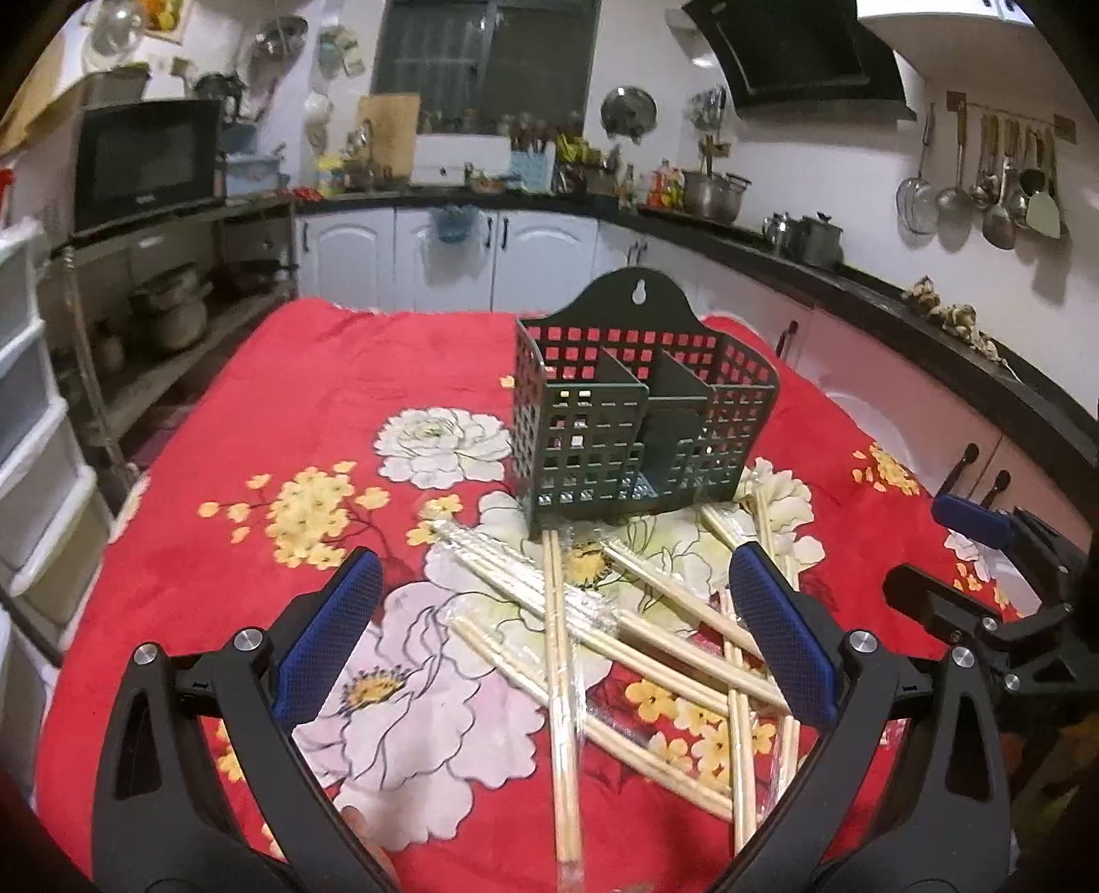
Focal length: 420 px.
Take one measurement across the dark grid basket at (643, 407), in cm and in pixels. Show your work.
Real span ≈ 17.3 cm
Edge pixels: (615, 271), (657, 511)
Span in the image = √((657 - 615)² + (511 - 271)²) = 244 px
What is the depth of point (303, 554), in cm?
22.7
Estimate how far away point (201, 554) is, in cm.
20.2
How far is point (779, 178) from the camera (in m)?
1.209
